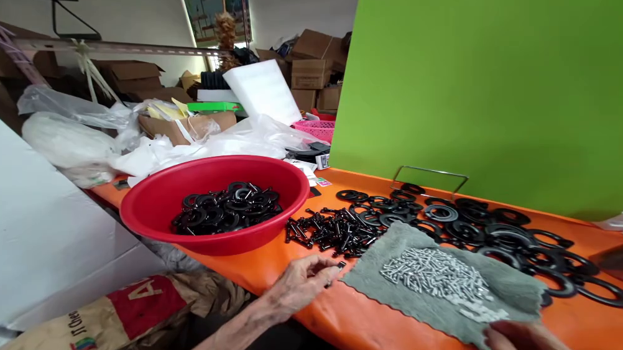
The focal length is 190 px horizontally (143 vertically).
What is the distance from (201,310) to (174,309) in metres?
0.101

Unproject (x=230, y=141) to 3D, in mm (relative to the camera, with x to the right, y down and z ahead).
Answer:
(-283, -156, 659)

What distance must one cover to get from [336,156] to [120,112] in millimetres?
800

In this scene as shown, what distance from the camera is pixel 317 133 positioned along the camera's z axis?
2.909ft

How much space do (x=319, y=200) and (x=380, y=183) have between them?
0.703ft

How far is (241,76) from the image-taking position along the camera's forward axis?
0.711 m

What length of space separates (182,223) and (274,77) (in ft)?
2.719

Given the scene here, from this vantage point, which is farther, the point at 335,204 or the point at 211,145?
the point at 211,145

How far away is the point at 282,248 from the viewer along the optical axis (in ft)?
1.193

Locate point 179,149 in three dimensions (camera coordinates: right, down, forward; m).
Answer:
(-0.465, -0.124, 0.629)

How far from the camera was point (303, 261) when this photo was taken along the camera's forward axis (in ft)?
0.833

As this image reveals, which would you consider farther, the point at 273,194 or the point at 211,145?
the point at 211,145

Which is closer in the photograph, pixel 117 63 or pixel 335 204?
pixel 335 204

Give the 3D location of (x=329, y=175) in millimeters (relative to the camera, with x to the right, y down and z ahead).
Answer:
(55, 5, 663)

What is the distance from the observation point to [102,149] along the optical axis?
477 mm

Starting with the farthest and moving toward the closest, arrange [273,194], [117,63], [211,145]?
[117,63], [211,145], [273,194]

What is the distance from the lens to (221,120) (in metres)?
0.753

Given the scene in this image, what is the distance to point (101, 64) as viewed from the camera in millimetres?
1540

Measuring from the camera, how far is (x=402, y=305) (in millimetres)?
290

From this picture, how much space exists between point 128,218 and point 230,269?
0.206m

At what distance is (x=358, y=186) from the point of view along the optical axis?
1.996ft

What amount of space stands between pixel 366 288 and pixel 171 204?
44.1 centimetres

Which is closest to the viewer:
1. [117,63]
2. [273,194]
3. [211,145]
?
[273,194]
